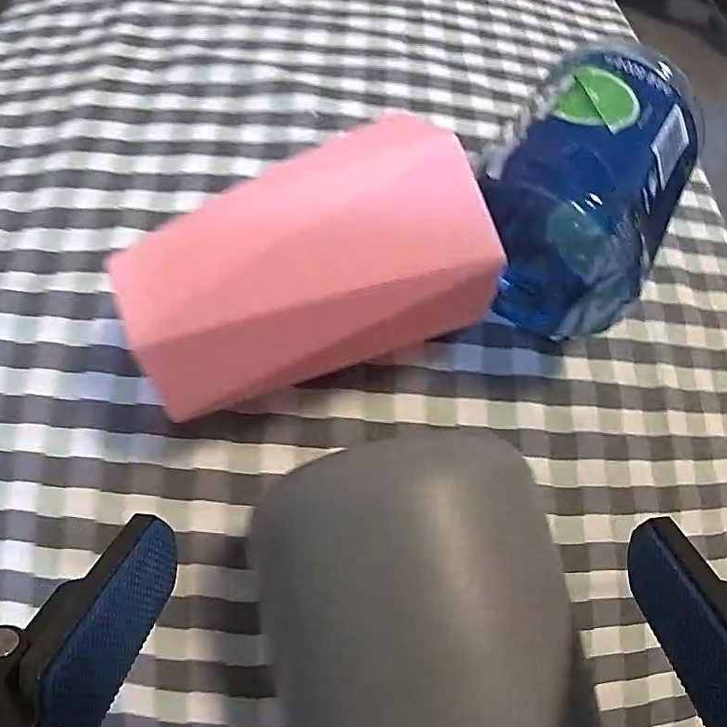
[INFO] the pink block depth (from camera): 138 mm.
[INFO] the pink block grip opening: 57 mm.
